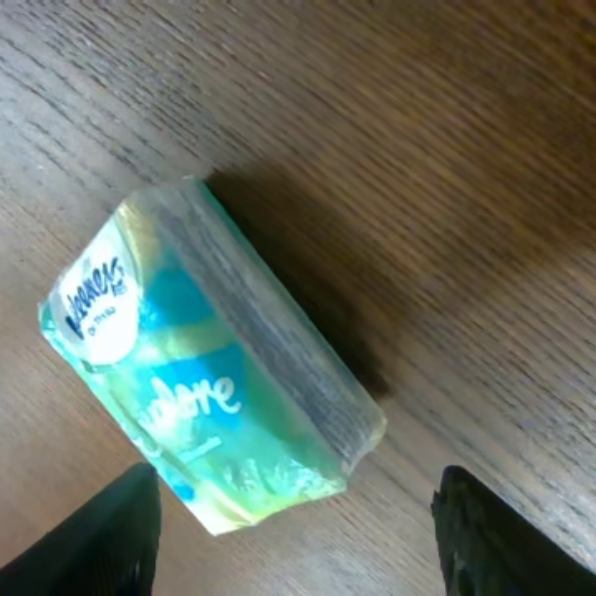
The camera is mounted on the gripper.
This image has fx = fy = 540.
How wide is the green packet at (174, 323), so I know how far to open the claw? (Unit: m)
Maybe 0.050 metres.
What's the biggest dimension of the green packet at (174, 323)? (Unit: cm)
Best guess, 7.1 centimetres.
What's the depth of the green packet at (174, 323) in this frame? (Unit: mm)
That's 107 millimetres.
